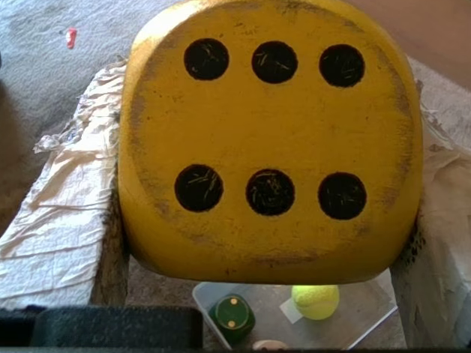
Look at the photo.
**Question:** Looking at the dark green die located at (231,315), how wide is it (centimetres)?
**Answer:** Approximately 5.0 cm.

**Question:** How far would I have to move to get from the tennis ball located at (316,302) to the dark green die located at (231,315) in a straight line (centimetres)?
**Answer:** Close to 12.0 cm.

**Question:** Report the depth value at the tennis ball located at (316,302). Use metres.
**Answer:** Close to 0.666 m.

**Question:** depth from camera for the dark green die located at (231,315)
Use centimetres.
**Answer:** Estimated at 65.7 cm.

